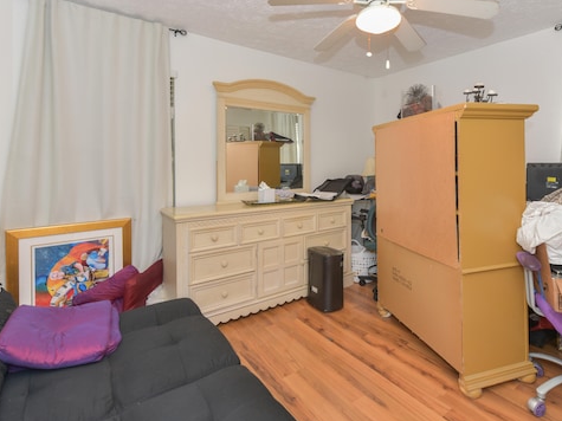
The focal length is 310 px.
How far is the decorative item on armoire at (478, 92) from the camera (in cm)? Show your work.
Edges: (463, 93), (498, 94)
Real size ~ 22.4 cm
Size in the image = sqrt((498 - 463)**2 + (94 - 93)**2) = 35 px
Depth = focal length * real size / size in the image = 310 * 22.4 / 35 = 198.4 cm
